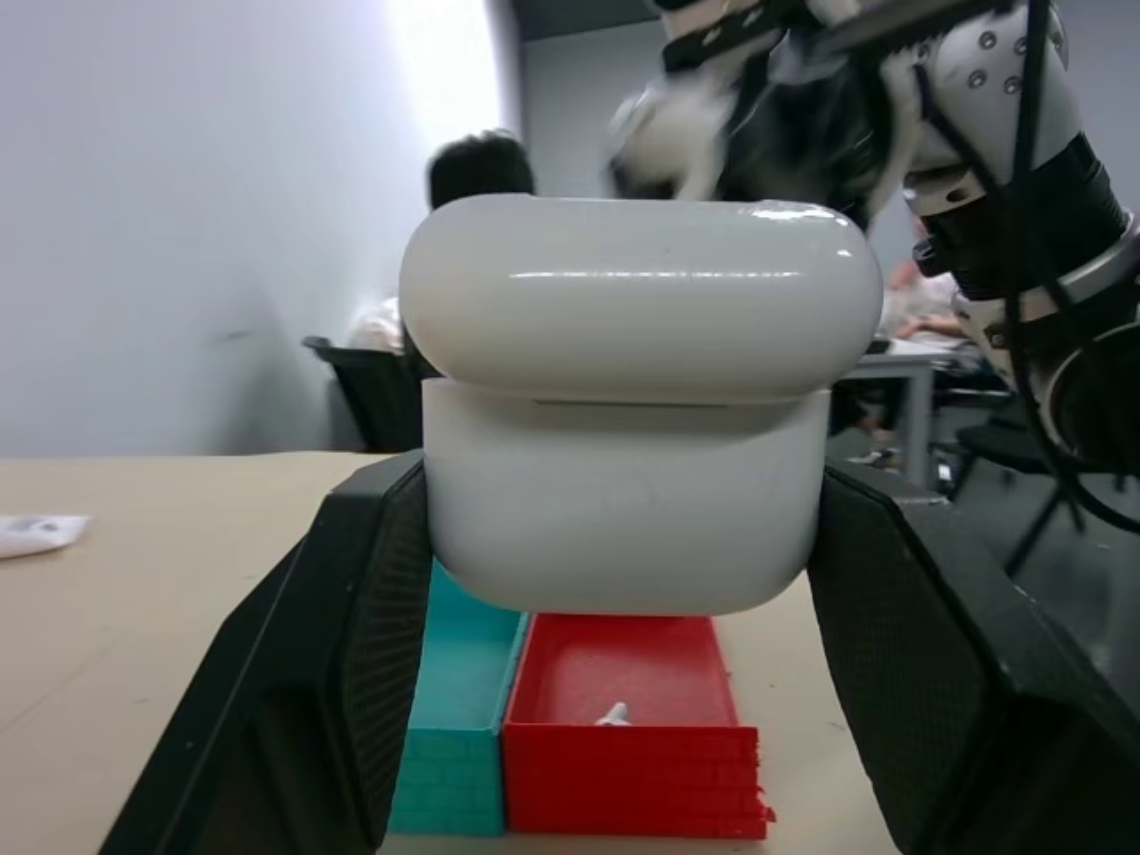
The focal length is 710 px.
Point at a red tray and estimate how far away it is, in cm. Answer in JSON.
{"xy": [674, 773], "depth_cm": 21.8}
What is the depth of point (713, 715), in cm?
28.7
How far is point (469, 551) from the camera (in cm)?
8.7
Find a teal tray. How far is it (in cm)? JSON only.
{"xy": [449, 784], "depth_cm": 22.3}
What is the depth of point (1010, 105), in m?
0.239
